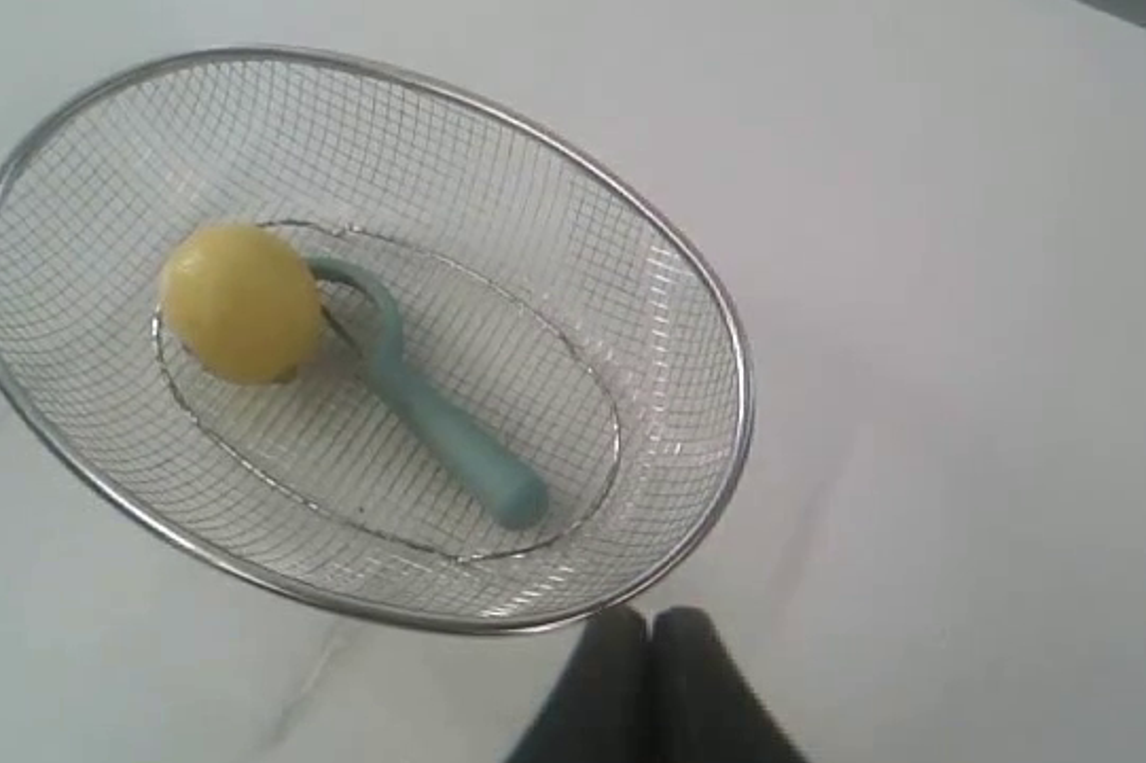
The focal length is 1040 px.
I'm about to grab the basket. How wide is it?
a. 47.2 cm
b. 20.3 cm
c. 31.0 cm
c
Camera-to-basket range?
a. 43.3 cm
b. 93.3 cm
a
